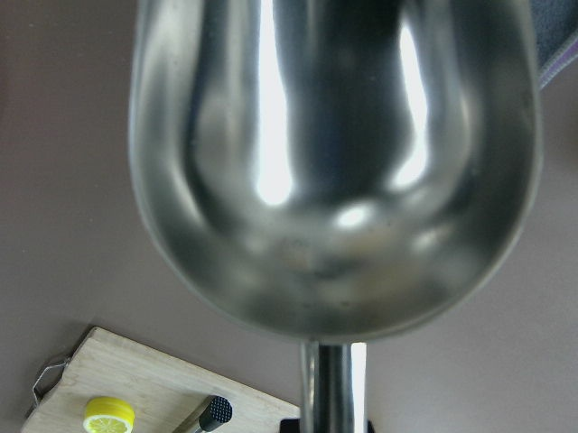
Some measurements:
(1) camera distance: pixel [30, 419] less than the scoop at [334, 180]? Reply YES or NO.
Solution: NO.
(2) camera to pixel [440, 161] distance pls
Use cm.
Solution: 9.5 centimetres.
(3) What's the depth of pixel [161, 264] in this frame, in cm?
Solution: 41.8 centimetres.
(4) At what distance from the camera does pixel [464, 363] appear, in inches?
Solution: 20.6 inches.
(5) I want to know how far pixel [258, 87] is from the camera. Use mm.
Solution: 93 millimetres.
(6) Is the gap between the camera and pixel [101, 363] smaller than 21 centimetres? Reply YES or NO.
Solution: NO.
